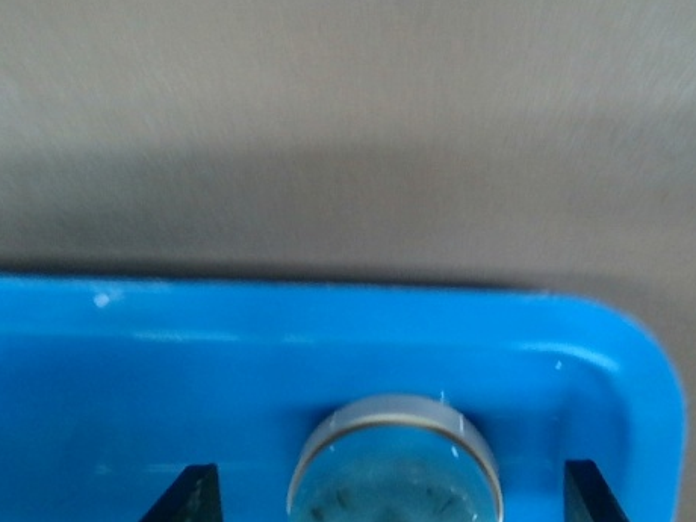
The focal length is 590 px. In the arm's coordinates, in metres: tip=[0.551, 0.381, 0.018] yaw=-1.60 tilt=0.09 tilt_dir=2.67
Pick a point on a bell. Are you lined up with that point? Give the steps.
Bell: pixel (394, 504)
Spot straight below the gripper: (391, 472)
Offset right in the image ≈ 0.003 m
Offset up in the image ≈ 0.003 m
Image right, in the arm's axes = (cos(yaw), sin(yaw)) = (cos(-1.60), sin(-1.60)) = (-0.029, -1.000)
Image up, in the arm's axes = (-sin(yaw), cos(yaw)) = (1.000, -0.029)
Move = offset right × image right + offset up × image up = 0.003 × (-0.029, -1.000) + 0.003 × (1.000, -0.029) = (0.003, -0.003) m
New position = tip + move = (0.551, 0.381) + (0.003, -0.003) = (0.554, 0.378) m
Length of the move = √(0.003² + (-0.003)²) = 0.004 m
Lined up (within 0.02 m)? 0.004 < 0.02, so yes
